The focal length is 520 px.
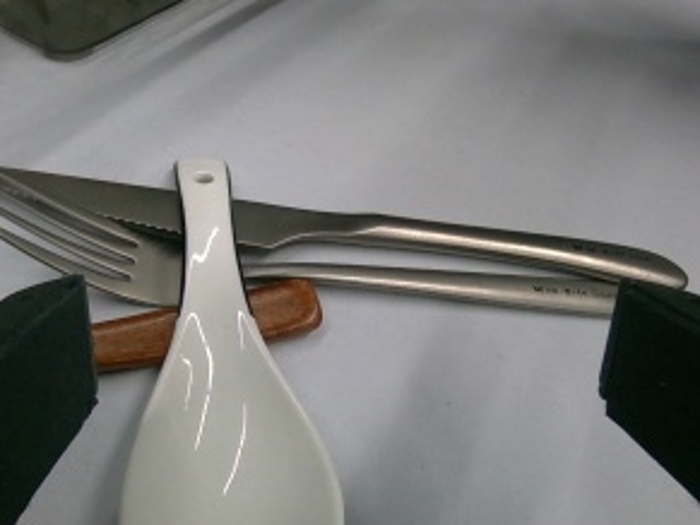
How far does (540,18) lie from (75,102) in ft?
0.83

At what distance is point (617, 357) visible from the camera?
0.288ft

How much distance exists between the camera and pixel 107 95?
0.613ft

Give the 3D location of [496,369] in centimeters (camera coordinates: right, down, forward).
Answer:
(4.1, 3.0, 15.1)

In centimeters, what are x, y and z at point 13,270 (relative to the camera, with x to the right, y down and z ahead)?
(-9.3, 0.2, 13.5)

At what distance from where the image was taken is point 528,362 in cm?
15.5

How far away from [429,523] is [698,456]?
0.210 ft

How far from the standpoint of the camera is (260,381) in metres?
0.12

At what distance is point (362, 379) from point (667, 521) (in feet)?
0.27

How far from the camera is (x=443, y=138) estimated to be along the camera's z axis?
0.21 m

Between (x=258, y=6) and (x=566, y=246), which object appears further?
(x=258, y=6)

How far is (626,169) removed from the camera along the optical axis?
0.23m

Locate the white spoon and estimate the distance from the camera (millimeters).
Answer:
[224,405], 115 millimeters

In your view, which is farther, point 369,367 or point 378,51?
point 378,51

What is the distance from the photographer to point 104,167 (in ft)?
0.54

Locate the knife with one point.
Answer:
(369, 227)

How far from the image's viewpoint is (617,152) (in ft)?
0.77

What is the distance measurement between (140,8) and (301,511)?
0.674 ft

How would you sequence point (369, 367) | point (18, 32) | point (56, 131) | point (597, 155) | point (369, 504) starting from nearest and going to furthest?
point (369, 504), point (369, 367), point (56, 131), point (18, 32), point (597, 155)
